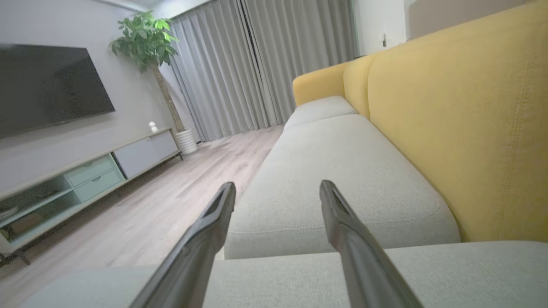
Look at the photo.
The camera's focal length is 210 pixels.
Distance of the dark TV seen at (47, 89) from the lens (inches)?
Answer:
70.3in
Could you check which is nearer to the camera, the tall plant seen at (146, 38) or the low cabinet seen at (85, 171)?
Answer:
the low cabinet
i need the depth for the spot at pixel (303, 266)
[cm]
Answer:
34.9cm
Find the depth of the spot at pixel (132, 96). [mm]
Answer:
2753mm
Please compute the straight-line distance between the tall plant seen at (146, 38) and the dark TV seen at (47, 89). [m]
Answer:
1.271m
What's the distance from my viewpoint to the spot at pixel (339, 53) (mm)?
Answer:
3028mm
